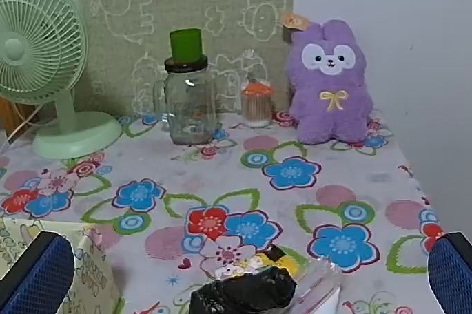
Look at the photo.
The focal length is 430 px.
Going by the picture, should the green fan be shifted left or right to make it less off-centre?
right
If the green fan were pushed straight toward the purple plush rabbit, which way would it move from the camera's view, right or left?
right
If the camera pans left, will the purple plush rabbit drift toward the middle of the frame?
no
